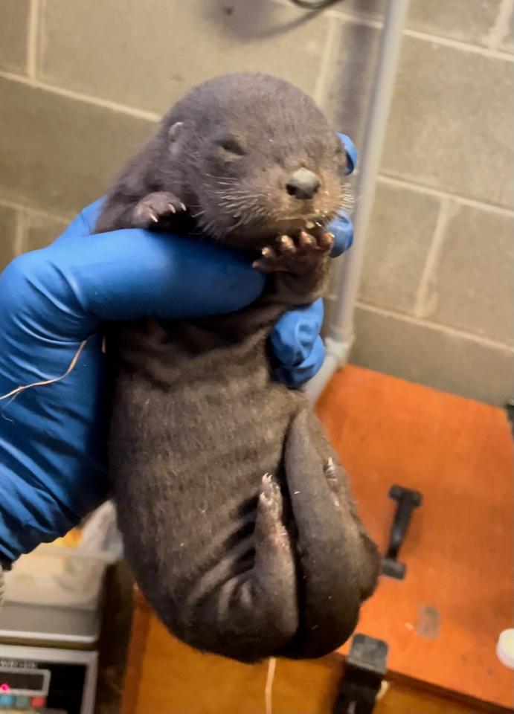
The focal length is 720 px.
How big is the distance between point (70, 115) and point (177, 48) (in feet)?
0.90

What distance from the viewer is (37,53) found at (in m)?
1.43

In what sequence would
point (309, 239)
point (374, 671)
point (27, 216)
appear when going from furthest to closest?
point (27, 216), point (374, 671), point (309, 239)

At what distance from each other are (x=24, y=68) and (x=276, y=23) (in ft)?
1.76

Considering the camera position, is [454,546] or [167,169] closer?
[167,169]

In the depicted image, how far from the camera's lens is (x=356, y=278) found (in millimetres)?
1385

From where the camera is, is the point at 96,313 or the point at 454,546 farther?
the point at 454,546

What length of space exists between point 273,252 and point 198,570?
0.29m

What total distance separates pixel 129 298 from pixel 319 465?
0.23 m

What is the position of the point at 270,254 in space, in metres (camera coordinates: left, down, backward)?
(-0.01, -0.09, -0.63)

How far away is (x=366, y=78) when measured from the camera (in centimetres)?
127

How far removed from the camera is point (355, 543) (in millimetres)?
643

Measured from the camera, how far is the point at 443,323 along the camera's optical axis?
57.4 inches

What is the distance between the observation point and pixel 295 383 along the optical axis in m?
0.74

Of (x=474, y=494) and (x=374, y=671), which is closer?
(x=374, y=671)

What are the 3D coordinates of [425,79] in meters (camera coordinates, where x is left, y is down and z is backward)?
(-0.29, -0.48, -1.25)

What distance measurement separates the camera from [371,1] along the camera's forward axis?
1.21 meters

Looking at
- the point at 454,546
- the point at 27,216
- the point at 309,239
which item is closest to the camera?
the point at 309,239

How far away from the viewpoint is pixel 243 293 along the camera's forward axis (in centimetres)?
68

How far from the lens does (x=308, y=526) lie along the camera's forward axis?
2.04ft

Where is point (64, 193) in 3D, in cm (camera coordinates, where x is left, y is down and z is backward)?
(41, -35, -154)

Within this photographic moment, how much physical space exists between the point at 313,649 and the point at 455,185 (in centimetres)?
94

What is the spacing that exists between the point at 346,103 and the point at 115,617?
1119 mm
